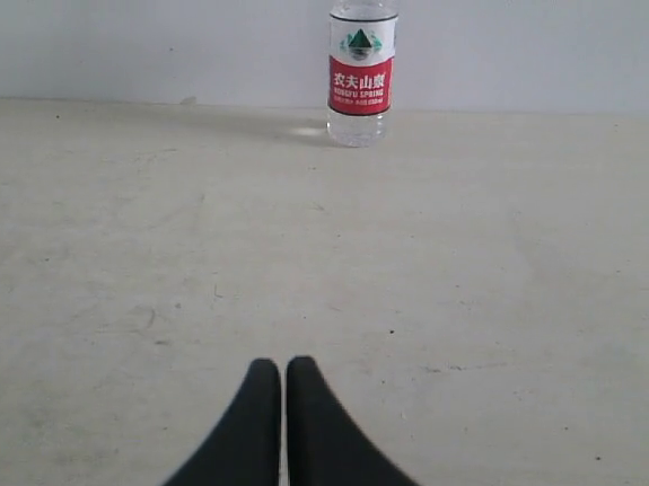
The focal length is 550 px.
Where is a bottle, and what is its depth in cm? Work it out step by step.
Location: (361, 23)
Edge pixels: (330, 72), (390, 73)
Size in pixels = sqrt((390 - 330)^2 + (73 - 72)^2) = 60 px
True size: about 5.8 cm
Depth = focal length * true size / size in pixels = 550 * 5.8 / 60 = 53.2 cm
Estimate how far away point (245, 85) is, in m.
0.660
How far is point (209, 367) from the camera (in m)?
0.346
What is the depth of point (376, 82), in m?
0.534
